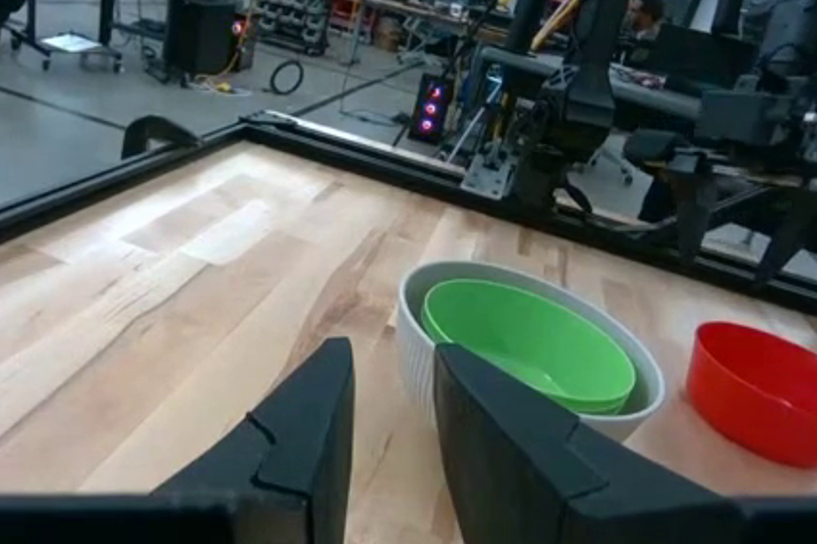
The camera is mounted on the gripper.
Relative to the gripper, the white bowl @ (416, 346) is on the right.
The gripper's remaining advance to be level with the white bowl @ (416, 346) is 21.4 cm.
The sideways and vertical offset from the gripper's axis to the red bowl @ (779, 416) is 29.0 cm right and 18.9 cm down.
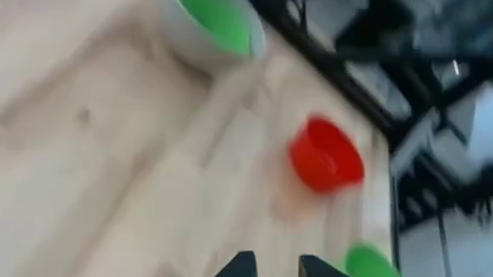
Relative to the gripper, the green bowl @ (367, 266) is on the right.
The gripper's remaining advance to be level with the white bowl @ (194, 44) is 35.6 cm.
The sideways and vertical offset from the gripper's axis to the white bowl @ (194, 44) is 6.0 cm left and 6.2 cm up.
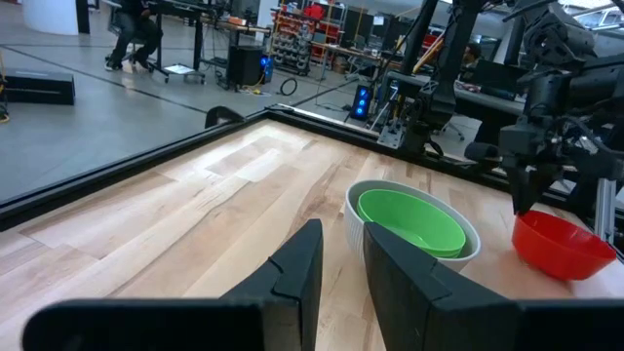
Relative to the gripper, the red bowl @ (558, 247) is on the right.
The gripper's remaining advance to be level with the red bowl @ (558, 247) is 25.5 cm.
